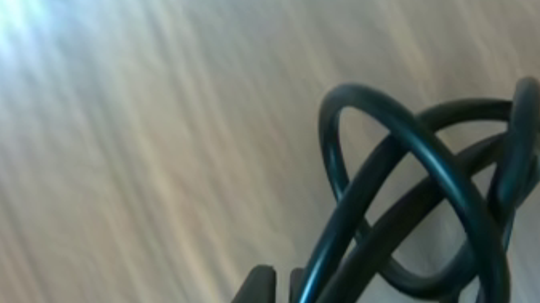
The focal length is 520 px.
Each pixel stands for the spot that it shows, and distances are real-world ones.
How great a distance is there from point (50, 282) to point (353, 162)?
94 mm

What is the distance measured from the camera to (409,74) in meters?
0.12

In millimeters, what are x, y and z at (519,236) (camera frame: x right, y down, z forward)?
(65, 22, 134)

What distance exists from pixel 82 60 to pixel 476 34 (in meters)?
0.10

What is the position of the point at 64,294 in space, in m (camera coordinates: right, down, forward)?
(-0.059, 0.041, 0.155)

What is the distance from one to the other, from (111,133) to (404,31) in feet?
0.26

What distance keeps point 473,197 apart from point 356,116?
57 mm

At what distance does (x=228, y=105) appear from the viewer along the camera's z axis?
0.13m

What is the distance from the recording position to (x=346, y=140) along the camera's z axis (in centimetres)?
13.1

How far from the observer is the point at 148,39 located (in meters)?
0.13

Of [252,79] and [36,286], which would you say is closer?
[252,79]

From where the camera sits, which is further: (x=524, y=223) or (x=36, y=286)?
(x=36, y=286)

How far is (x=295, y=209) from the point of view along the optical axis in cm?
13.9

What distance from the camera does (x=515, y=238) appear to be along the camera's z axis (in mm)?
134

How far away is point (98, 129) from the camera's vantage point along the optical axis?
0.14m

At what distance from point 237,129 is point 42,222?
0.205ft

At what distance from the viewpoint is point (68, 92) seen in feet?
0.45

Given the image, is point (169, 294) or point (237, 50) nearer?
point (237, 50)

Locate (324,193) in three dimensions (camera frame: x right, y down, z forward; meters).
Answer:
(0.014, 0.011, 0.136)

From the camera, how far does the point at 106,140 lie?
0.456ft

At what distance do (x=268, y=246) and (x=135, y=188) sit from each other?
3.9 cm
